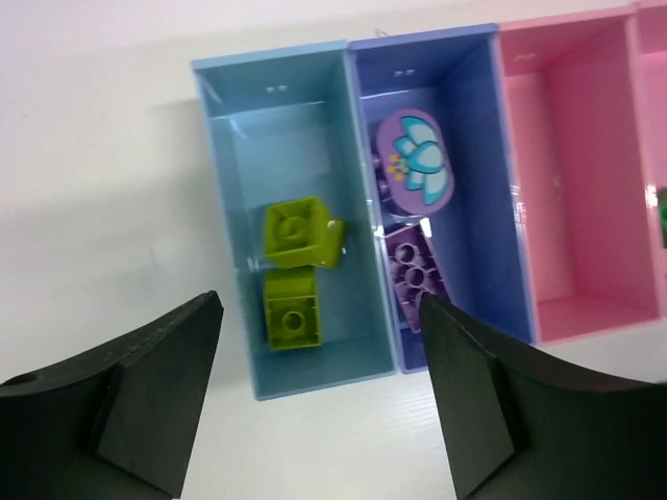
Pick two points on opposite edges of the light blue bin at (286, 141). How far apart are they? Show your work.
True size: about 16.5 cm
Opposite edges: (269, 51), (333, 384)
Apparent size = sqrt((333 - 269)^2 + (384 - 51)^2) = 339 px
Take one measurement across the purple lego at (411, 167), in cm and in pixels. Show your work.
True size: about 6.2 cm
Opposite edges: (398, 112), (423, 215)
Apparent size = sqrt((423 - 398)^2 + (215 - 112)^2) = 106 px
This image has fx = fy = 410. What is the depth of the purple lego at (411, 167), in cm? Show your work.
Depth = focal length * true size / apparent size = 410 * 6.2 / 106 = 24.0 cm
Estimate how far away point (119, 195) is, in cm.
25.9
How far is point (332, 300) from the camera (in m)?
0.272
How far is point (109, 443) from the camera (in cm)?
7.7
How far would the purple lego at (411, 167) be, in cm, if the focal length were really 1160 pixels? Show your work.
Depth = focal length * true size / apparent size = 1160 * 6.2 / 106 = 67.8 cm
